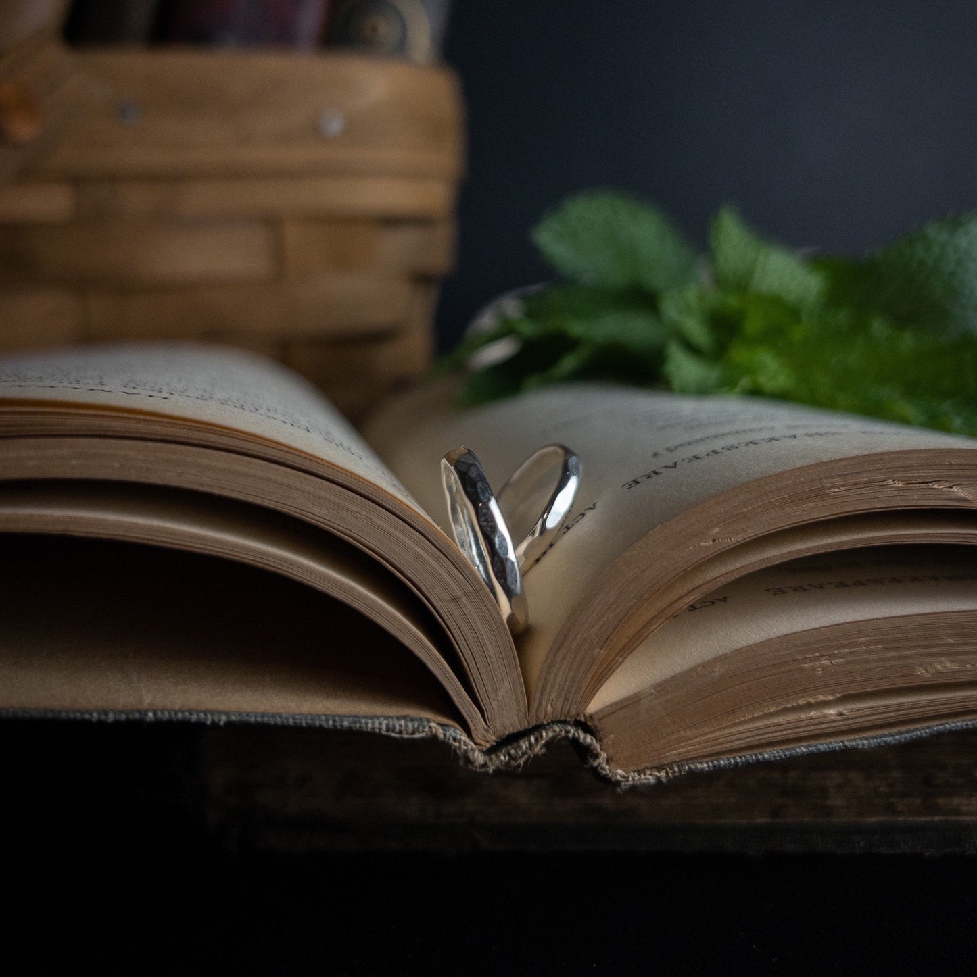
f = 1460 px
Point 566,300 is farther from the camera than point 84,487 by 94 mm.
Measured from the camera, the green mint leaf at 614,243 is 260 mm away.
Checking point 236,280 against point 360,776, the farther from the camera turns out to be point 236,280.
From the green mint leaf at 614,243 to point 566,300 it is 14 mm.
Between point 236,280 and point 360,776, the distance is 139 mm.
